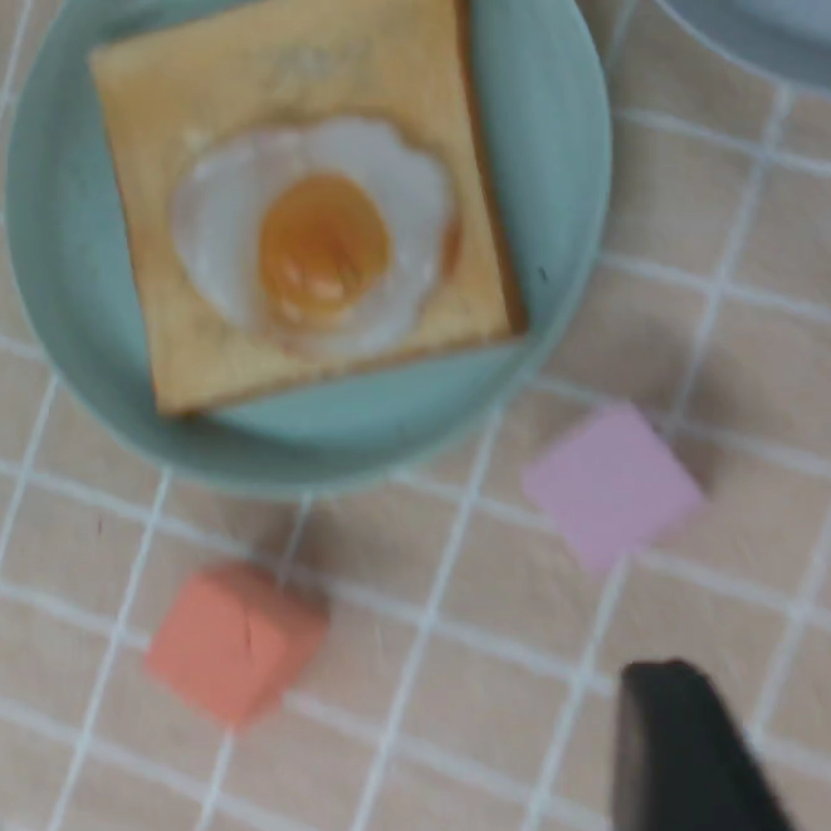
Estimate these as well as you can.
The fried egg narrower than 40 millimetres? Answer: no
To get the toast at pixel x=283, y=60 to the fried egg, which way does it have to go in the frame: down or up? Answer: down
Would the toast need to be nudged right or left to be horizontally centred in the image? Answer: right
